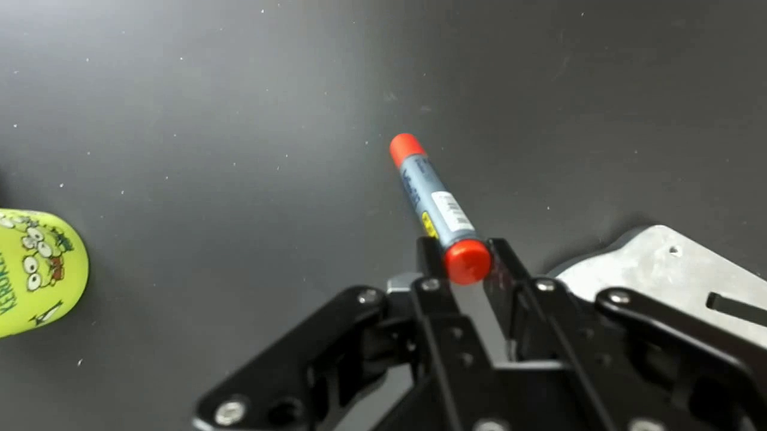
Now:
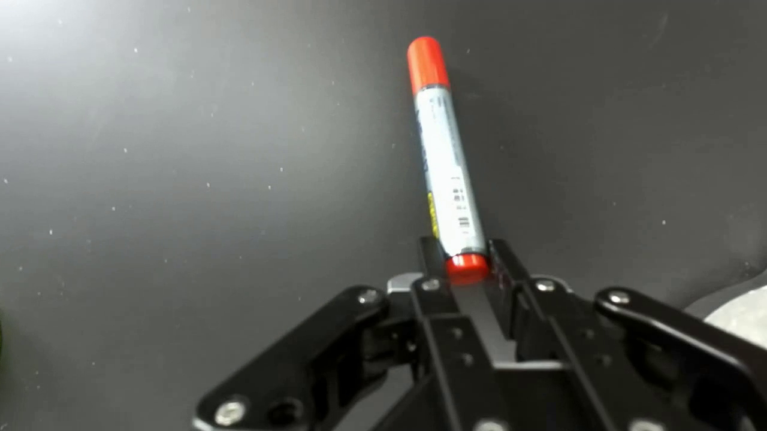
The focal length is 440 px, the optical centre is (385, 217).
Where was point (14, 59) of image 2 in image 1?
[90, 62]
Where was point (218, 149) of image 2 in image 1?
[242, 138]
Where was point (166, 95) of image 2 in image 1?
[204, 96]
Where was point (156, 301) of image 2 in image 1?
[198, 244]
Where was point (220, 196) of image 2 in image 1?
[243, 172]
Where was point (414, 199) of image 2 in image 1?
[379, 182]
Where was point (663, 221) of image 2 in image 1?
[548, 206]
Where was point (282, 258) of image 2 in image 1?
[286, 218]
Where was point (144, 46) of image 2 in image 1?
[187, 58]
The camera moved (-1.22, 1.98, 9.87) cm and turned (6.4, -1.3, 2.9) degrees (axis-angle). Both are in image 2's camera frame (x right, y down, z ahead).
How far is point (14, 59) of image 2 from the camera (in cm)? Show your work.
Same point in image 1: (90, 62)
Lens distortion: small
Corrected for the turn = (90, 62) rotated by (-6.4, 1.3, -2.9) degrees = (107, 131)
Disparity in x = 107 - 14 = 93 px
Pixels from centre = 107 - 385 = -278 px
Depth = (focal length × move right - pixels from centre × move ahead) / disparity = (440 × (-1.22) - (-278) × 9.87) / 93 = (-536.8 - (-2743.86)) / 93 = 2207.06 / 93 = 23.7 cm
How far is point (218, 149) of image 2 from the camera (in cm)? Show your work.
Same point in image 1: (242, 138)
Lens distortion: small
Corrected for the turn = (242, 138) rotated by (-6.4, 1.3, -2.9) degrees = (252, 195)
Disparity in y = 195 - 149 = 46 px
Pixels from centre = 195 - 217 = -22 px
Depth = (focal length × move down - pixels from centre × move ahead) / disparity = (440 × 1.98 - (-22) × 9.87) / 46 = (871.2 - (-217.14)) / 46 = 1088.34 / 46 = 23.7 cm
